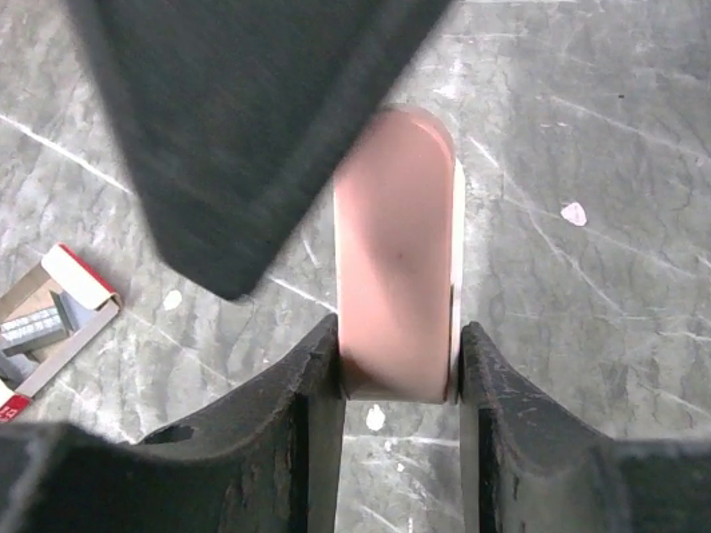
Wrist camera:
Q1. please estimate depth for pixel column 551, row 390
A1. Approximately 18.8 cm.

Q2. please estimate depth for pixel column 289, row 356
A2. Approximately 11.9 cm.

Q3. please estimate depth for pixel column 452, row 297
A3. Approximately 11.1 cm.

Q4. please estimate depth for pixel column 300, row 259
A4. Approximately 23.2 cm.

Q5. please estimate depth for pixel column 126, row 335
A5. Approximately 23.4 cm.

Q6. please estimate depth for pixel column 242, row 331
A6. Approximately 22.3 cm.

